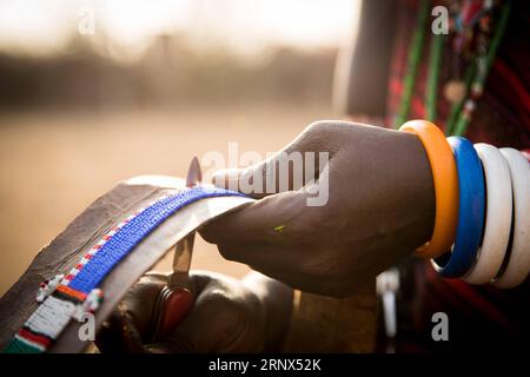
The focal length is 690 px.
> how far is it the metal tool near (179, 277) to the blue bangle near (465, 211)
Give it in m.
0.172
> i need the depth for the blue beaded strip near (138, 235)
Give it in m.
0.373
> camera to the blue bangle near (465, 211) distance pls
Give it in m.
0.388
